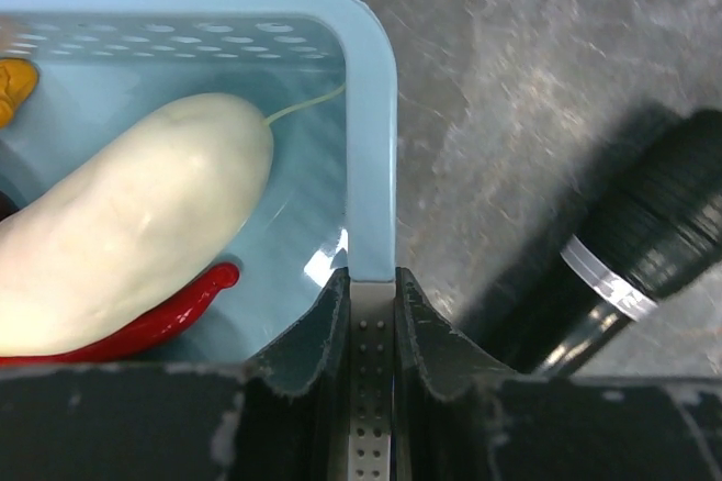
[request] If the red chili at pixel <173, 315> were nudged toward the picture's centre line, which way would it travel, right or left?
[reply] right
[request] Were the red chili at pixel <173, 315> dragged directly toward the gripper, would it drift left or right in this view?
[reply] right
